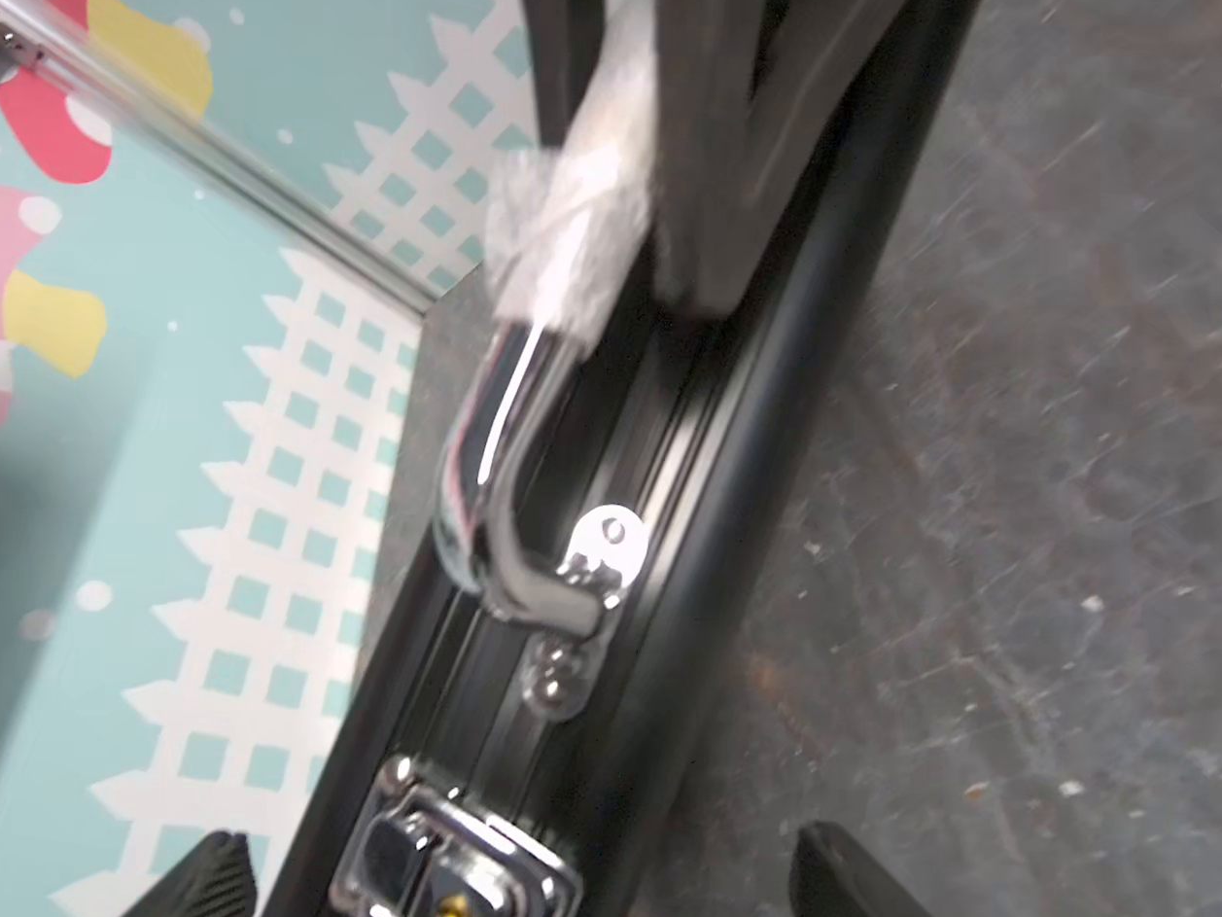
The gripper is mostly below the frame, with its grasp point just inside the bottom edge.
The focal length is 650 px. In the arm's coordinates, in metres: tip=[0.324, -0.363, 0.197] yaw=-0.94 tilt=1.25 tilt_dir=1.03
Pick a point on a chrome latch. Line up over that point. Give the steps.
Chrome latch: pixel (454, 907)
Going straight down, the gripper lands at: (646, 881)
Gap right in the image: about -0.022 m
Gap up in the image: about -0.003 m
Image right, in the arm's axes = (cos(yaw), sin(yaw)) = (cos(-0.94), sin(-0.94)) = (0.590, -0.808)
Image up, in the arm's axes = (-sin(yaw), cos(yaw)) = (0.808, 0.590)
Move = gap right * image right + gap up * image up = -0.022 * (0.590, -0.808) + (-0.003) * (0.808, 0.590) = (-0.015, 0.016) m
Goal = tip + move = (0.324, -0.363) + (-0.015, 0.016) = (0.309, -0.347) m
Length of the move = sqrt((-0.015)^2 + 0.016^2) = 0.022 m
Lined up already (within 0.02 m)? 0.022 >= 0.02, so no
